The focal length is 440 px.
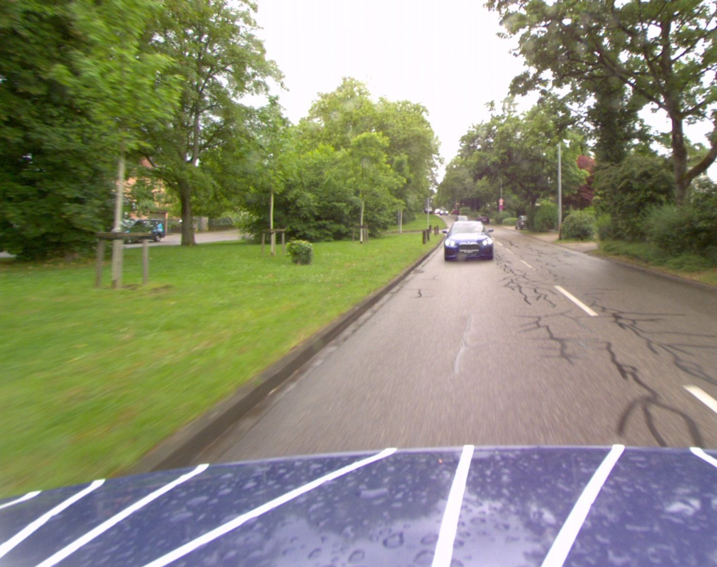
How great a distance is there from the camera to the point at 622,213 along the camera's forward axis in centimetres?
1584

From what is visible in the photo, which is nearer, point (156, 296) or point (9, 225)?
point (156, 296)

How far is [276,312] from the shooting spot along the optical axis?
8122 millimetres

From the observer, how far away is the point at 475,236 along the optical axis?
54.8ft

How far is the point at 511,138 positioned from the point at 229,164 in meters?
21.5

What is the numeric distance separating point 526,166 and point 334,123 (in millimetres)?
24785

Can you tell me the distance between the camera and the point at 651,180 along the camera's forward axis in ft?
47.5

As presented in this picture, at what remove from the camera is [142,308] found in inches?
346

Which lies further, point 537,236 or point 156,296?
point 537,236

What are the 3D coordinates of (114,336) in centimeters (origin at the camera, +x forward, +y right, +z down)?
(688, -298, 61)

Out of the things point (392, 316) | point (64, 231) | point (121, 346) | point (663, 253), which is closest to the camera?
point (121, 346)

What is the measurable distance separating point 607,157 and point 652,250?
5670 mm

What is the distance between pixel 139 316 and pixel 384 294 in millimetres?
4206

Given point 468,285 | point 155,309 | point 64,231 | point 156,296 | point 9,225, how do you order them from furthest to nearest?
point 64,231 > point 9,225 > point 468,285 > point 156,296 > point 155,309

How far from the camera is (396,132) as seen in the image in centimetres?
4409

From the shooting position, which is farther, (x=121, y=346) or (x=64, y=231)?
(x=64, y=231)

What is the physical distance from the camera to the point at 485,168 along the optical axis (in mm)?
38747

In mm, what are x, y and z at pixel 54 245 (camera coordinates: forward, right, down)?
(15750, -8532, -1298)

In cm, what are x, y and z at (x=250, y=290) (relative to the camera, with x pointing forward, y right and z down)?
(1047, -210, 9)

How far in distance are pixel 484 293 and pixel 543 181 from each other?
3039 cm

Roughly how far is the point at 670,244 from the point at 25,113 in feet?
60.3

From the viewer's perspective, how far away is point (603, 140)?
716 inches

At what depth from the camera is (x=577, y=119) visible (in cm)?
1797
